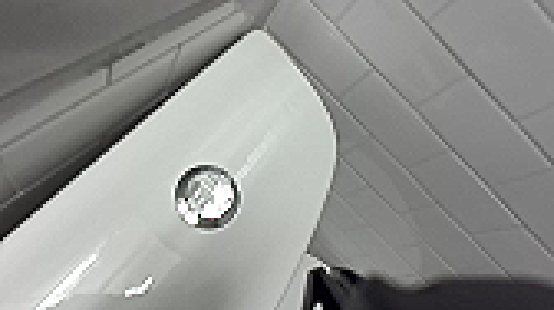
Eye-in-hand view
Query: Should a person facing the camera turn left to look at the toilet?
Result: No.
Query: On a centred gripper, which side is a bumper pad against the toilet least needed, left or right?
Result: Right.
